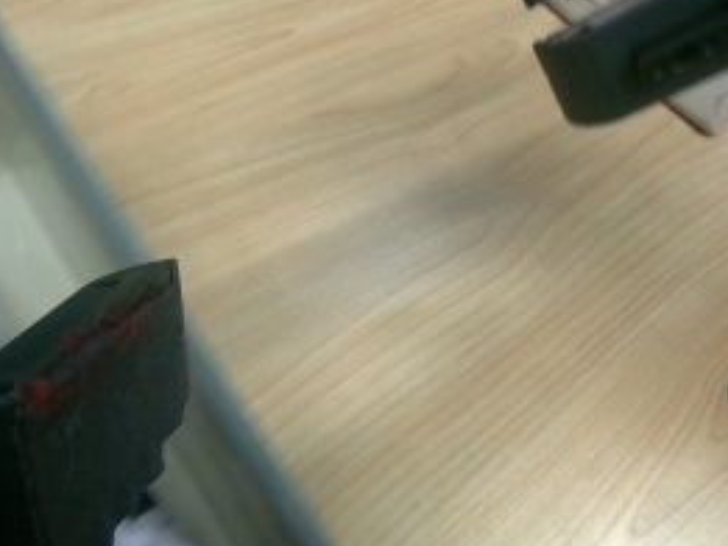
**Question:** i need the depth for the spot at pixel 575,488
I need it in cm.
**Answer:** 21.7

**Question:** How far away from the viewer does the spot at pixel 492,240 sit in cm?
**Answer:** 27.2

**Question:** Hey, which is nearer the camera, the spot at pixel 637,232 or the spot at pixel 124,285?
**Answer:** spot at pixel 124,285

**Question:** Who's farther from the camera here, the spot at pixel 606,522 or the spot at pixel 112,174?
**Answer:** spot at pixel 112,174

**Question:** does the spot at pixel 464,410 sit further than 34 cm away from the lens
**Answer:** No

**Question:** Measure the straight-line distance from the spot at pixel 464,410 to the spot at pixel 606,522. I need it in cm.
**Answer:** 6.4

